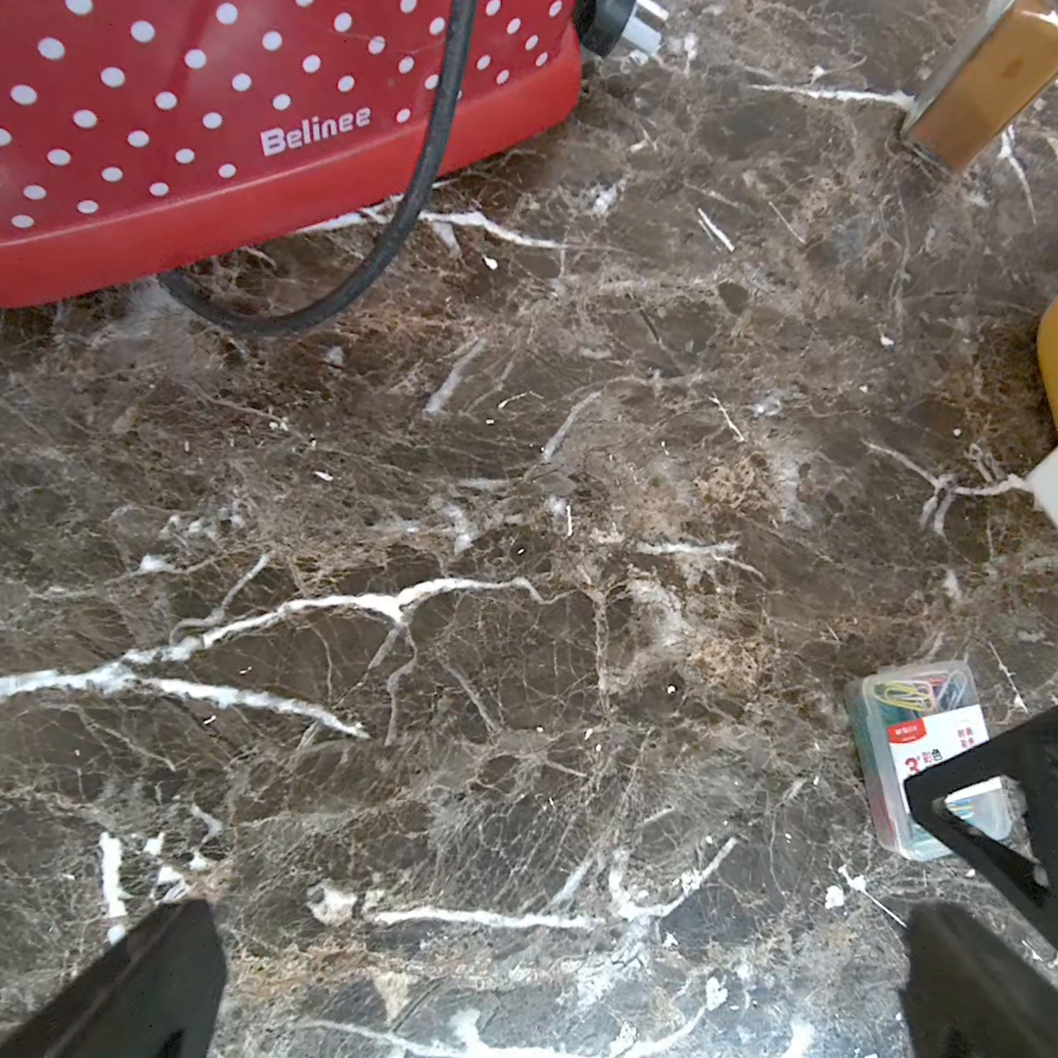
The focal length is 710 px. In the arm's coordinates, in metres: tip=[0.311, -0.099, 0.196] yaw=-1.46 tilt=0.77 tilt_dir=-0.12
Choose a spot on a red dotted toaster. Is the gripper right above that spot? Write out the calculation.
Red dotted toaster: pixel (132, 80)
Spot straight below the gripper: (451, 814)
Offset right in the image: about -0.110 m
Offset up in the image: about 0.202 m
Image right, in the arm's axes = (cos(yaw), sin(yaw)) = (cos(-1.46), sin(-1.46)) = (0.111, -0.994)
Image up, in the arm's axes = (-sin(yaw), cos(yaw)) = (0.994, 0.111)
Move = offset right * image right + offset up * image up = -0.110 * (0.111, -0.994) + 0.202 * (0.994, 0.111) = (0.189, 0.132) m
Goal = tip + move = (0.311, -0.099) + (0.189, 0.132) = (0.500, 0.033) m
Distance to move = sqrt(0.189^2 + 0.132^2) = 0.231 m
Lined up (within 0.02 m)? 0.231 >= 0.02, so no
